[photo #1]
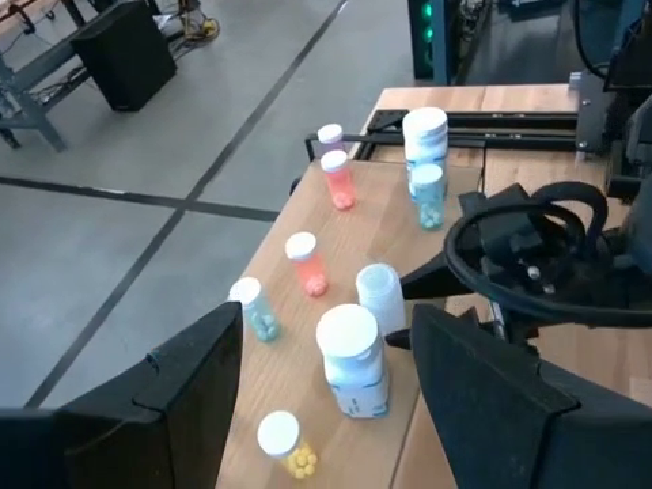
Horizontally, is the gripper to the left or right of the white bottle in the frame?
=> Left.
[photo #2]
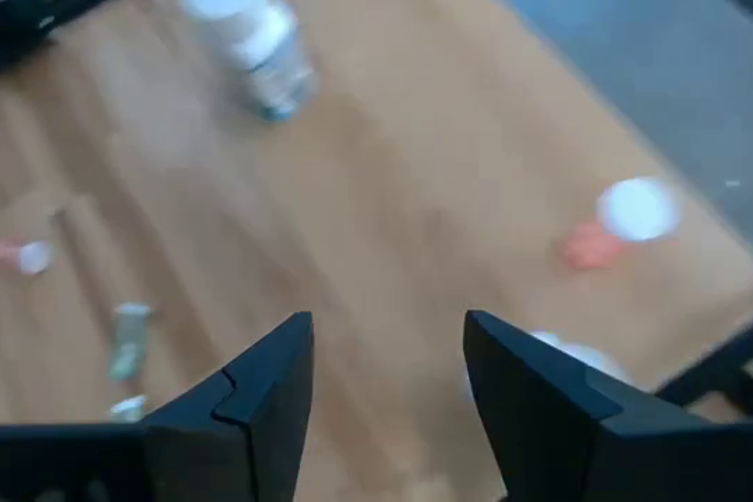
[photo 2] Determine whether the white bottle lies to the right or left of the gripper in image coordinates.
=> Left.
